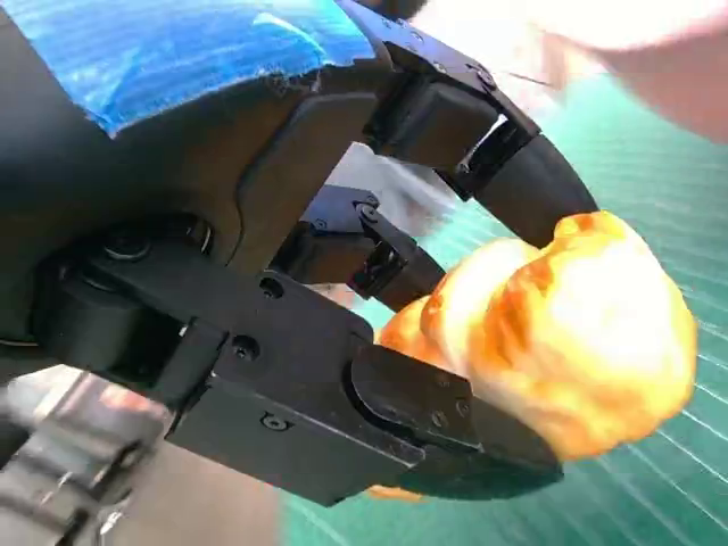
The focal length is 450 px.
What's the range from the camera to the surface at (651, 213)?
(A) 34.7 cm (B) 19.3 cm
B
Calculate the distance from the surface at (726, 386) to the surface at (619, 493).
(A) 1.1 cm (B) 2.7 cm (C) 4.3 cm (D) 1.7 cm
C
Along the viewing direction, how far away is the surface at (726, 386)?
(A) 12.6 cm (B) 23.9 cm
A
